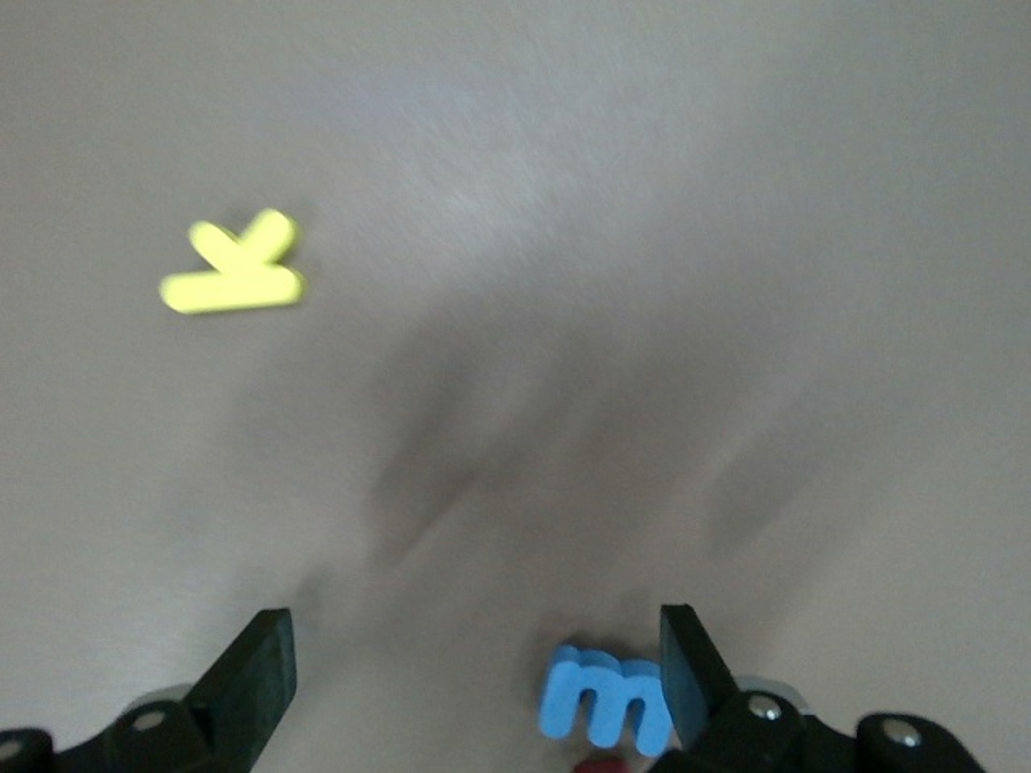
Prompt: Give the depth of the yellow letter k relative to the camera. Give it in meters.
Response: Approximately 0.155 m.

